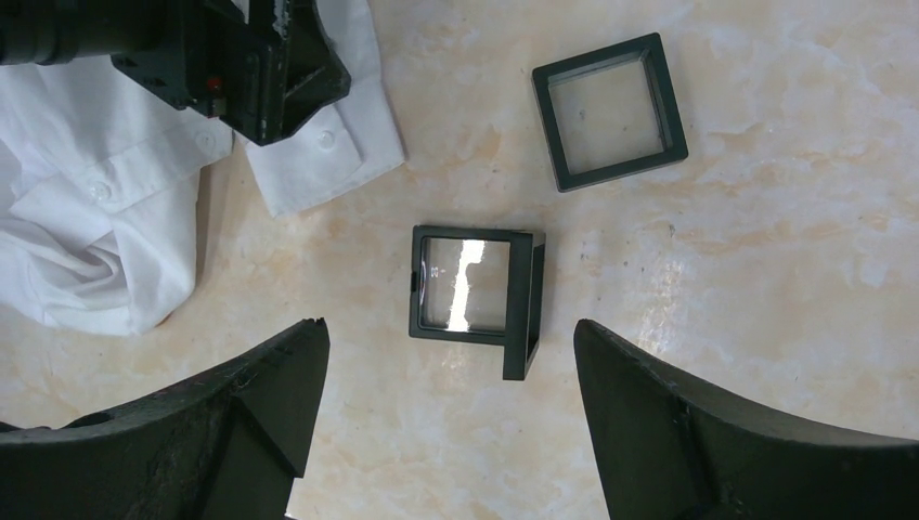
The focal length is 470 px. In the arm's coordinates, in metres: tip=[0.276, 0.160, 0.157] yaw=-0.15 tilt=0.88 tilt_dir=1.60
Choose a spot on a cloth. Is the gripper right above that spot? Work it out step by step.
Cloth: pixel (106, 154)
Going straight down, the gripper lands at: (499, 294)
Offset right in the image ≈ -0.213 m
Offset up in the image ≈ 0.079 m
Image right, in the arm's axes = (cos(yaw), sin(yaw)) = (cos(-0.15), sin(-0.15)) = (0.989, -0.149)
Image up, in the arm's axes = (-sin(yaw), cos(yaw)) = (0.149, 0.989)
Move = offset right * image right + offset up * image up = -0.213 * (0.989, -0.149) + 0.079 * (0.149, 0.989) = (-0.199, 0.110) m
Target = tip + move = (0.276, 0.160) + (-0.199, 0.110) = (0.077, 0.270) m
Distance to move = sqrt((-0.199)^2 + 0.110^2) = 0.227 m
Lined up (within 0.02 m)? 0.227 >= 0.02, so no
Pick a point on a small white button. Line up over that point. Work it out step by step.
Small white button: pixel (326, 138)
Going straight down, the gripper lands at: (499, 294)
Offset right in the image ≈ -0.108 m
Offset up in the image ≈ 0.097 m
Image right, in the arm's axes = (cos(yaw), sin(yaw)) = (cos(-0.15), sin(-0.15)) = (0.989, -0.149)
Image up, in the arm's axes = (-sin(yaw), cos(yaw)) = (0.149, 0.989)
Move = offset right * image right + offset up * image up = -0.108 * (0.989, -0.149) + 0.097 * (0.149, 0.989) = (-0.092, 0.112) m
Target = tip + move = (0.276, 0.160) + (-0.092, 0.112) = (0.184, 0.272) m
Distance to move = sqrt((-0.092)^2 + 0.112^2) = 0.145 m
Lined up before the move (within 0.02 m)? 0.145 >= 0.02, so no
